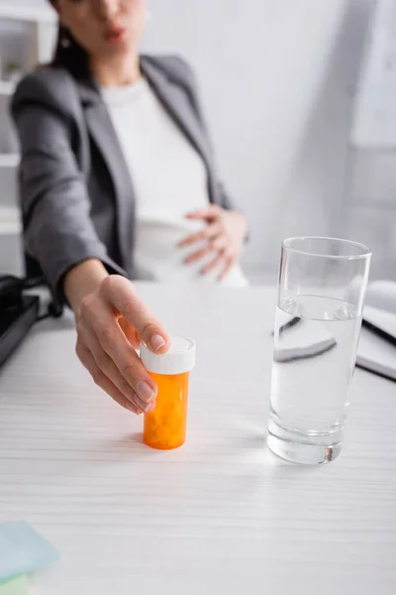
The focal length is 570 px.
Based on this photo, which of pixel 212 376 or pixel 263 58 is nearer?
pixel 212 376

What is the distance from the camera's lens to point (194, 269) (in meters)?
1.22

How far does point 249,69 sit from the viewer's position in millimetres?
2811

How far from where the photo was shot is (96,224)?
1.17 meters

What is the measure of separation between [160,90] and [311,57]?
178 cm

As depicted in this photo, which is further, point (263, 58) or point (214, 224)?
point (263, 58)

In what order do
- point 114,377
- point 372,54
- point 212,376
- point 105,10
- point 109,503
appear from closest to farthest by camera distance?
point 109,503 < point 114,377 < point 212,376 < point 105,10 < point 372,54

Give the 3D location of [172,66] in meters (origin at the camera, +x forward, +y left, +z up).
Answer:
(1.38, 0.06, 0.56)

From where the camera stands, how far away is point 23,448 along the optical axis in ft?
1.63

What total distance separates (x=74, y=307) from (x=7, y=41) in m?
2.24

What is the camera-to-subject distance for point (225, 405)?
0.59 m

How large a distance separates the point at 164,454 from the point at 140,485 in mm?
52

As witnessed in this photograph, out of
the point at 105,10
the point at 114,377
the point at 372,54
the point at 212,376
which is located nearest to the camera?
the point at 114,377

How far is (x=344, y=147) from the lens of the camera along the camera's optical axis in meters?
2.93

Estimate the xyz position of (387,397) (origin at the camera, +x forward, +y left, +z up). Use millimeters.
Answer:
(634, -212, -111)

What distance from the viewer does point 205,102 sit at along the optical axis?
9.29 feet

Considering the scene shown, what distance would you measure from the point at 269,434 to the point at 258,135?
8.53ft

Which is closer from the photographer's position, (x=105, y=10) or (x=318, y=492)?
(x=318, y=492)

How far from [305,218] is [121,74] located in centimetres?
192

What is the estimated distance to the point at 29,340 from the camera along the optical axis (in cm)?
74

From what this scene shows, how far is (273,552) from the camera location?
0.39 meters

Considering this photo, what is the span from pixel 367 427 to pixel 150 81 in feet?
3.45

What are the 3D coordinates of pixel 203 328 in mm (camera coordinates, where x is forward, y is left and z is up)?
(796, -8, -44)
